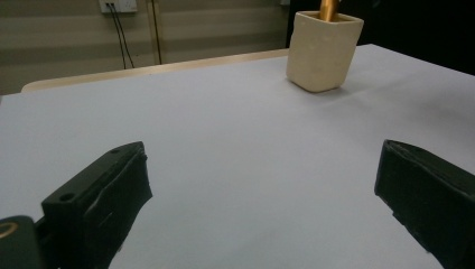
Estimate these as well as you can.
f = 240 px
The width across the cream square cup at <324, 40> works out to 9.7 cm.
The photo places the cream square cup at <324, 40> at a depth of 34.1 cm.
